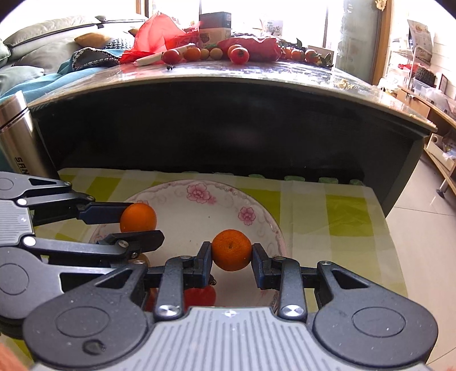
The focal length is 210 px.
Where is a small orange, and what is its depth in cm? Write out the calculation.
Location: (231, 247)
Opposite edges: (231, 229), (231, 271)
Size in pixels = 271 - 229 = 42 px
Actual size ~ 2.7 cm
Depth = focal length * actual size / size in pixels = 210 * 2.7 / 42 = 13.5 cm
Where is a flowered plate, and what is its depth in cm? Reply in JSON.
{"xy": [193, 210], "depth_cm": 22.5}
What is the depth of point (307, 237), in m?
0.206
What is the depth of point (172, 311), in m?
0.052
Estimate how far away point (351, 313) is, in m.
0.045
